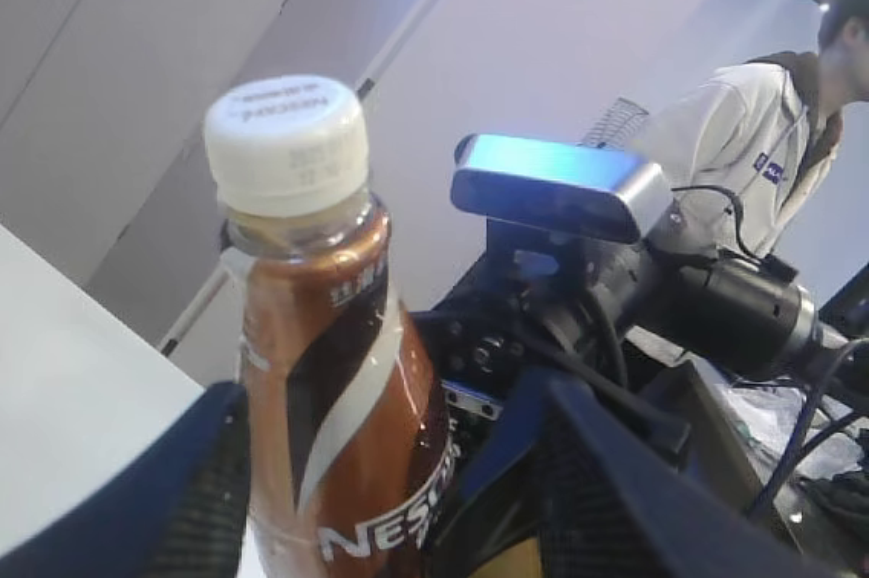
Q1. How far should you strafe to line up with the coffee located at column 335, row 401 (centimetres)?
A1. Left by 1.1 centimetres.

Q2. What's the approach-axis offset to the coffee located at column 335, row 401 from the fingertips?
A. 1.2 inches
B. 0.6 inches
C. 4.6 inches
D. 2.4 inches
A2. A

